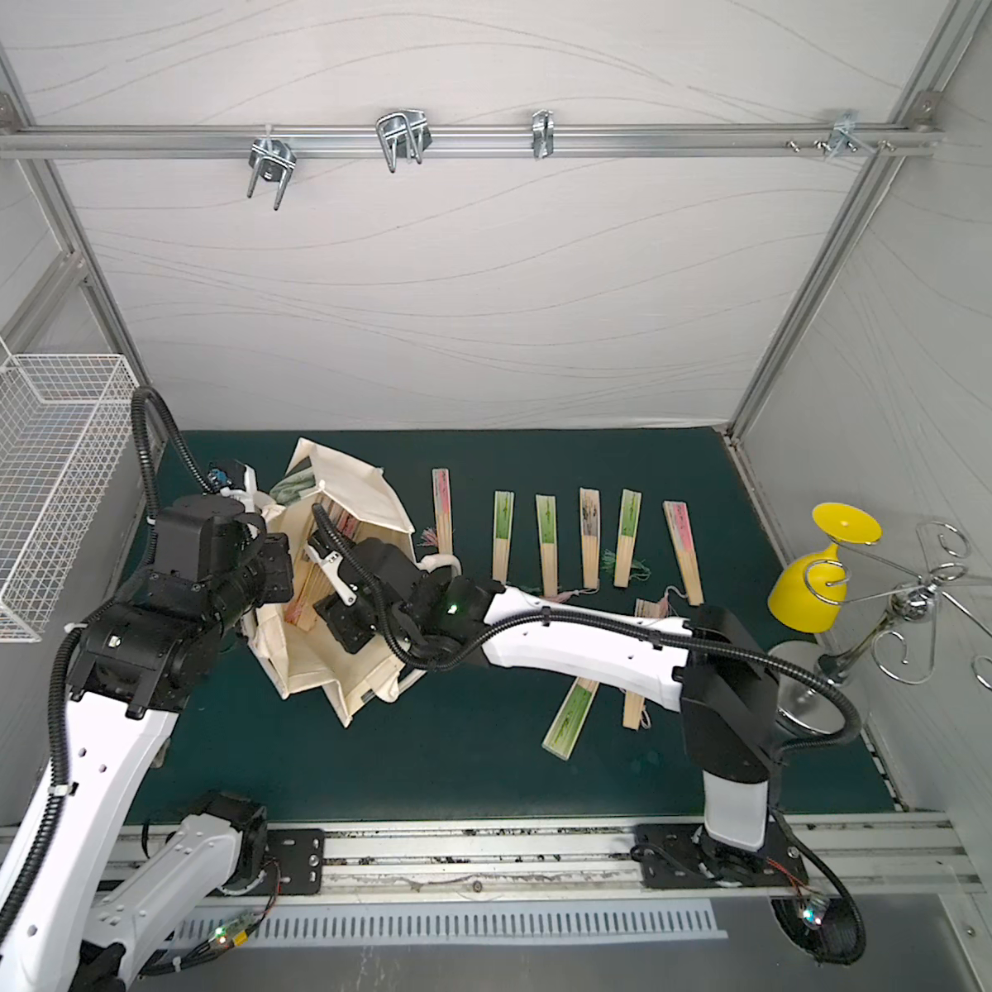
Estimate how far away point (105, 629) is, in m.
0.455
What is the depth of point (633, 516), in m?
1.101
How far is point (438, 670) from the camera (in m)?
0.572
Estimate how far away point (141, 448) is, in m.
0.458
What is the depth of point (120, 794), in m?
0.411
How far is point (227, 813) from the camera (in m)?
0.654
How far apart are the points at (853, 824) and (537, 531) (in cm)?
58.9
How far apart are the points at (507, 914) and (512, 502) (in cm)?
63.0
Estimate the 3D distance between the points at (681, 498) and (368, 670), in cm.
70.1
